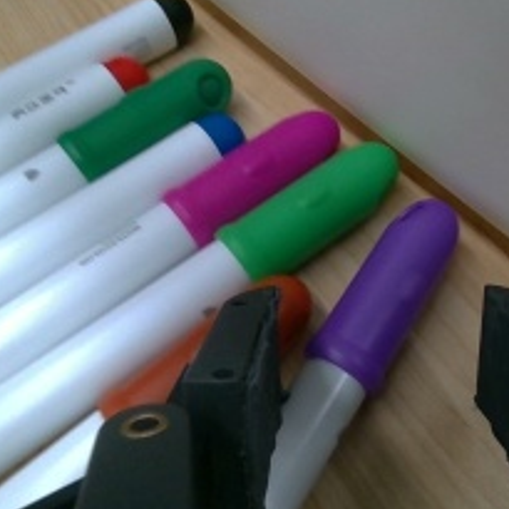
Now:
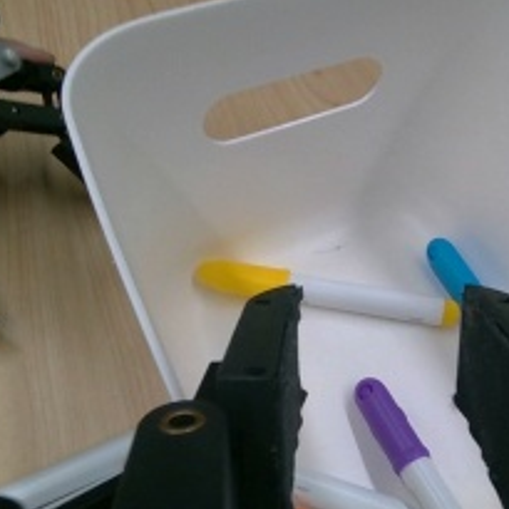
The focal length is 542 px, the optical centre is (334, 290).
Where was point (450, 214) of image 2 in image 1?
out of view
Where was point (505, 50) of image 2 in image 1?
out of view
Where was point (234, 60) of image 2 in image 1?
out of view
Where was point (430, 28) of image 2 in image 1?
out of view
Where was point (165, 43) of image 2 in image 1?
out of view
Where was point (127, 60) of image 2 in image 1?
out of view
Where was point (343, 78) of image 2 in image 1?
out of view
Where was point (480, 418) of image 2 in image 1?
on the gripper
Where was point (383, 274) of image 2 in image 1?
out of view
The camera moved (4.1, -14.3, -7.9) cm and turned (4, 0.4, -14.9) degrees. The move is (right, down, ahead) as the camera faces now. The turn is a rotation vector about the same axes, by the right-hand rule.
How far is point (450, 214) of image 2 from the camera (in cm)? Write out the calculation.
Match in image 1: out of view, so can't triangulate
Depth by eye ≈ 29.8 cm
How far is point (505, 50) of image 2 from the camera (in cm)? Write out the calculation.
Match in image 1: out of view, so can't triangulate
Depth by eye ≈ 22.9 cm
